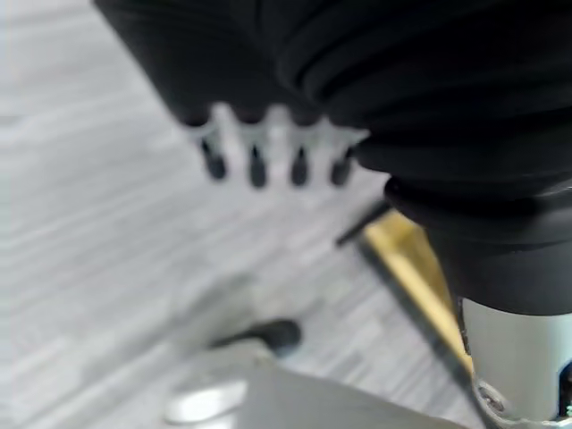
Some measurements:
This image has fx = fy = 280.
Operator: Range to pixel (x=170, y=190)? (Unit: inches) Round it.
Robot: 22 in
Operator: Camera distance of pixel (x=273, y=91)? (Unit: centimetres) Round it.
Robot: 9 cm
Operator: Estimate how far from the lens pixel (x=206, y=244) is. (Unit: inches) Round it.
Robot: 21 in
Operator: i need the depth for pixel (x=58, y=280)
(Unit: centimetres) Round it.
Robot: 46 cm
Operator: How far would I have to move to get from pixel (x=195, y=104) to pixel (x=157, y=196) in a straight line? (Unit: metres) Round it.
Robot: 0.51 m
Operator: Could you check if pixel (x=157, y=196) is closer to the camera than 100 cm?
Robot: Yes
